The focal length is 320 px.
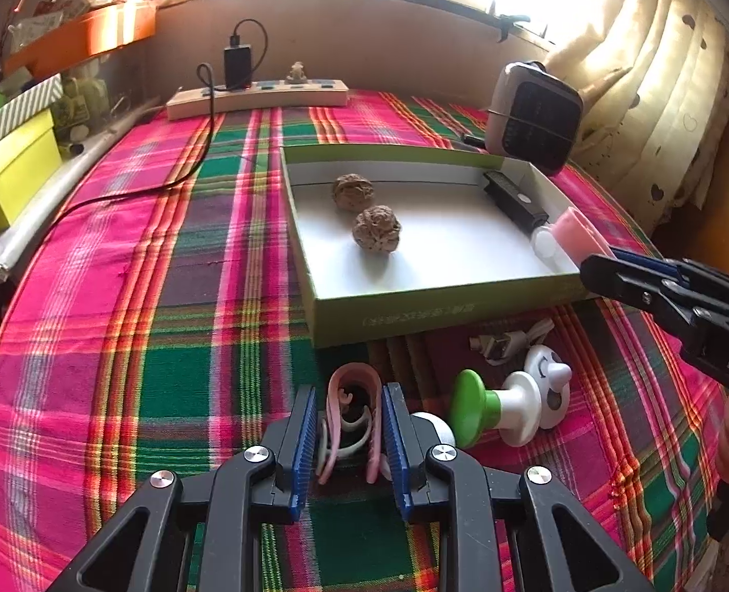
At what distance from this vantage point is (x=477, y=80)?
513 millimetres

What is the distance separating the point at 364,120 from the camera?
0.350 meters

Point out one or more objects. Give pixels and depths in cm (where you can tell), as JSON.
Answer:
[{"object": "white cable", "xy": [508, 341]}, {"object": "green-and-white toy", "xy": [494, 407], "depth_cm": 11.3}, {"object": "plaid-covered worktop", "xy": [143, 323], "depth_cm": 13.9}, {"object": "pink clip", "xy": [352, 420], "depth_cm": 11.5}, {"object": "shallow green-sided box", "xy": [426, 317], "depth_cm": 14.7}]

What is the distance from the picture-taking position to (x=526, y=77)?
253 millimetres

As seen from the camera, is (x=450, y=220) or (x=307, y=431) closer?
(x=307, y=431)

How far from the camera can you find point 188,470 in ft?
0.331

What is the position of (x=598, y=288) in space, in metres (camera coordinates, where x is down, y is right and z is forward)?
(-0.005, 0.111, 0.120)

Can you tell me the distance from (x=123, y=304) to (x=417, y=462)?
0.565 feet

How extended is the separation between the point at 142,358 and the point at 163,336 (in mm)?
16

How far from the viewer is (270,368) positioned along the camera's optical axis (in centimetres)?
13.7

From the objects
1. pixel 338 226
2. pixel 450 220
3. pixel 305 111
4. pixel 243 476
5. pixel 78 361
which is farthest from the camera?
pixel 305 111

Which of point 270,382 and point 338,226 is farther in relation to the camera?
point 338,226

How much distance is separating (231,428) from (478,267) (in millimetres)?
173

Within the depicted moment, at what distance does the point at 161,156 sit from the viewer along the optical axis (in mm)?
252

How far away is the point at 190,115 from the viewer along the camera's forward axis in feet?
1.084

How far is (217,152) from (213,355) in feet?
0.723

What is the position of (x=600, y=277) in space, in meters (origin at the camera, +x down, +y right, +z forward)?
(-0.010, 0.111, 0.118)

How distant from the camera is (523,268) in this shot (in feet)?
0.687
